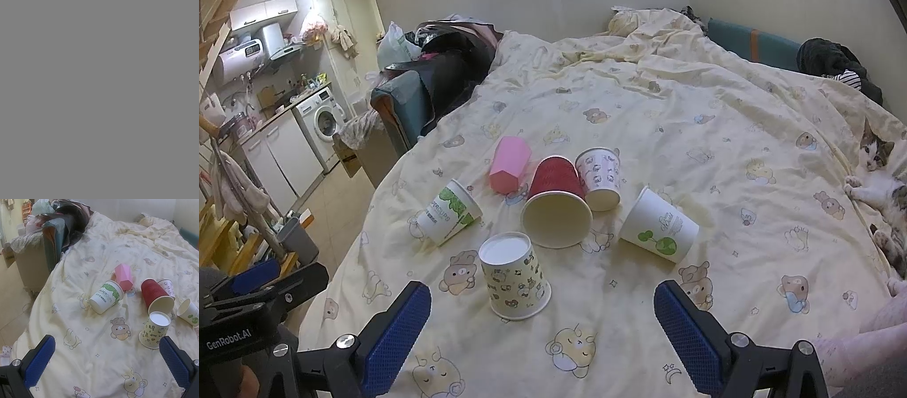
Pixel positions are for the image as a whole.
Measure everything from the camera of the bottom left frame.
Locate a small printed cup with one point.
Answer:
[167, 289]

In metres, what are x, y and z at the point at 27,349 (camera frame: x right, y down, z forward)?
(-0.165, 0.114, 0.230)

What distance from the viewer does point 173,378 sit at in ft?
0.638

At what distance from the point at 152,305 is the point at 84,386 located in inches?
10.26

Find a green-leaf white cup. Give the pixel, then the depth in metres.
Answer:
[106,299], 0.322 metres

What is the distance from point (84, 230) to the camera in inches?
40.37

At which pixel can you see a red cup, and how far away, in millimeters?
(157, 297), 309 millimeters

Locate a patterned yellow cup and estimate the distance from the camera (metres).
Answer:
(155, 331), 0.240 metres

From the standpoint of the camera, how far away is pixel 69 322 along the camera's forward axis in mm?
292

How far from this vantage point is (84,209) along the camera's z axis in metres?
1.064

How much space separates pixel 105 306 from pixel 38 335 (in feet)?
0.611

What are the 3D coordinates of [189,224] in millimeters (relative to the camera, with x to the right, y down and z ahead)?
(1178, -1013, 1089)

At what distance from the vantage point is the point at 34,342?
0.778ft

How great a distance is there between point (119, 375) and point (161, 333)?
12.7cm

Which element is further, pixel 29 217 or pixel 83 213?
pixel 83 213

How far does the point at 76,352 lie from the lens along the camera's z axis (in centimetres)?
23.5

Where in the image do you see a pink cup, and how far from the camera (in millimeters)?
[123, 276], 416 millimeters

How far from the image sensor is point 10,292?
1.117m

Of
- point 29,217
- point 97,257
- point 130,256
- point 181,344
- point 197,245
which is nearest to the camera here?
point 181,344

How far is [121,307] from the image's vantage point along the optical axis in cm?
36.5

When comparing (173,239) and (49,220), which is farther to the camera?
(173,239)

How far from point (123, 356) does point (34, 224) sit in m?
0.961
